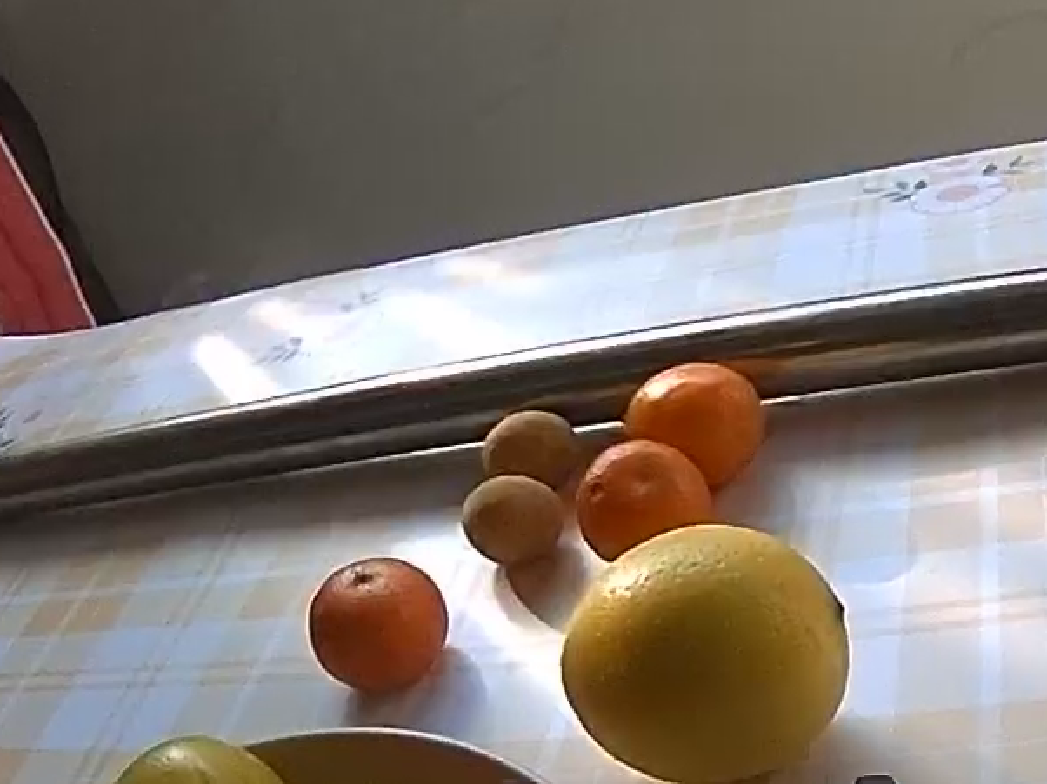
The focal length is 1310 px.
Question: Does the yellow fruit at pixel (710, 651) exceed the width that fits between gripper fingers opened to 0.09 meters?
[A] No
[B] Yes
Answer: A

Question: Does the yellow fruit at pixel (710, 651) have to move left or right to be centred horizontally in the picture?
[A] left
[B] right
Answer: A

